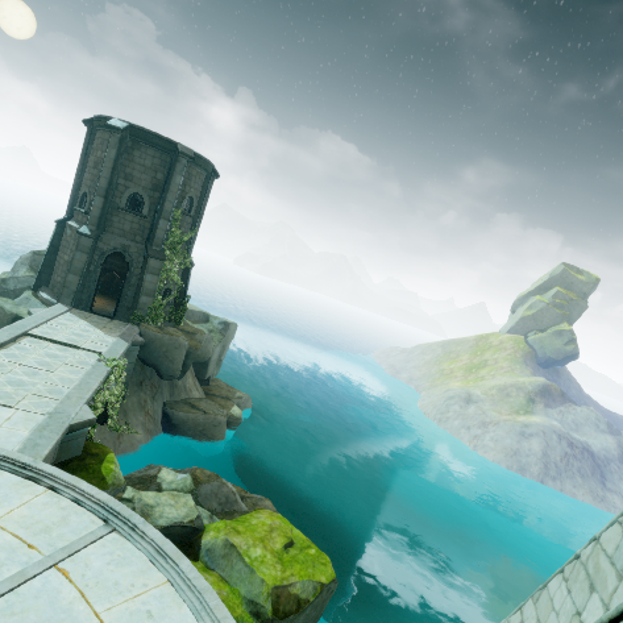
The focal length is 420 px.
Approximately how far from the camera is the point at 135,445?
19927 mm

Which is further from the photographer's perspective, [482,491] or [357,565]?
[482,491]

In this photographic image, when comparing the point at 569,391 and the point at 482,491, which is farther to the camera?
the point at 569,391

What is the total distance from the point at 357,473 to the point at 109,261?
2922cm

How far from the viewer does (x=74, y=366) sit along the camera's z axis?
14.6 m

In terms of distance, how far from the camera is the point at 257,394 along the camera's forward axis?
190 ft

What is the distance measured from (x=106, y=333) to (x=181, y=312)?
22.6ft

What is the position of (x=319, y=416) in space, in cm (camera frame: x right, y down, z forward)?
(87, 1272, 5000)

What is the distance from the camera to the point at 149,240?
22559 mm

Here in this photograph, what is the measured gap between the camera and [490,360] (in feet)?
205

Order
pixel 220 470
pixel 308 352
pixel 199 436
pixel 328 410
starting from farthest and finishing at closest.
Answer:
1. pixel 308 352
2. pixel 328 410
3. pixel 220 470
4. pixel 199 436

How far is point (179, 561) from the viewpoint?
284 inches

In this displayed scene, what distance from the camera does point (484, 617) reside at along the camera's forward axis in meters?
27.5

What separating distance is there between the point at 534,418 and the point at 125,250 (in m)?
41.8

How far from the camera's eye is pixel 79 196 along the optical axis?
901 inches

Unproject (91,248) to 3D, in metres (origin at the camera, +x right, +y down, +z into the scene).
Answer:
(-11.30, -3.20, 21.47)

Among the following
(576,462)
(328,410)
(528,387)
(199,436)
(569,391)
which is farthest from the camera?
(569,391)

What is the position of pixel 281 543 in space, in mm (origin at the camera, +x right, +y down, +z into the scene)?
(-915, 6890, 12128)

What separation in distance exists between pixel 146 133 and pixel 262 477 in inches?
1025

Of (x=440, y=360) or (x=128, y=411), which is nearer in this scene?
(x=128, y=411)

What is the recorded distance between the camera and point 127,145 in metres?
21.7

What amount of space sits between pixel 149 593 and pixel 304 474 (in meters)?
33.7

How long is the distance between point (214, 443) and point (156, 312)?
8.06 meters
